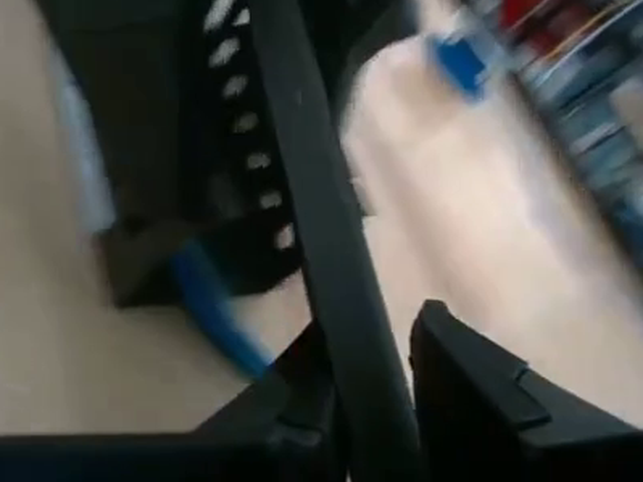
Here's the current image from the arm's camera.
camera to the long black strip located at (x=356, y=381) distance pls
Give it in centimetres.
8 centimetres.

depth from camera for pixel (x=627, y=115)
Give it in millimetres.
Looks like 2349 millimetres.

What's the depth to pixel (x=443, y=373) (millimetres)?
81 millimetres or so.

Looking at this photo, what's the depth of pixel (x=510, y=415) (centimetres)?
Depth: 6 centimetres.

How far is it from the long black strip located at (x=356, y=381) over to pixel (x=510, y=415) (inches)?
Approximately 1 inch.

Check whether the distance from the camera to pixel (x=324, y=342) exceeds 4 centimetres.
Yes.

